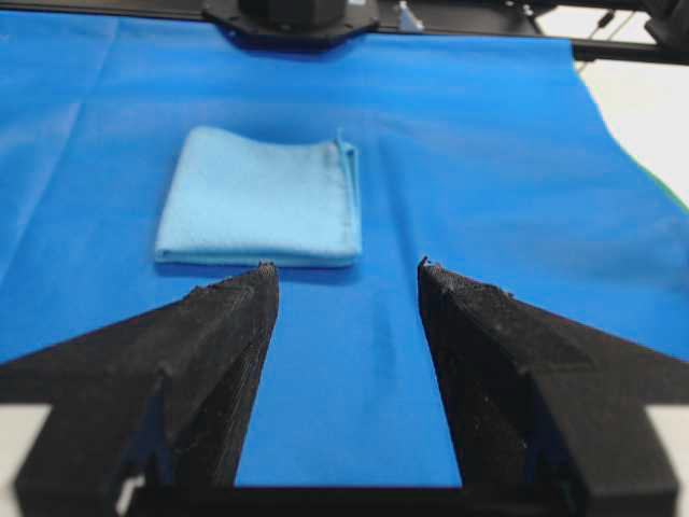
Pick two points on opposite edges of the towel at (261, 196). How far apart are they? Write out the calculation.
True size ≈ 14.6 cm
Edges: (168, 194), (359, 200)
Size in pixels = √((359 - 168)² + (200 - 194)²) = 191 px
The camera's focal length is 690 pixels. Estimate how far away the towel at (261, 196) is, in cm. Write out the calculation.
Distance = focal length · true size / size in pixels = 690 · 14.6 / 191 = 52.7 cm
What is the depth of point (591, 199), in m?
0.583
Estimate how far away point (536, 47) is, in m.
0.781
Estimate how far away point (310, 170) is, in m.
0.559
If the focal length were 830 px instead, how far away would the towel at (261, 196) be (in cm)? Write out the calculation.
Distance = focal length · true size / size in pixels = 830 · 14.6 / 191 = 63.4 cm
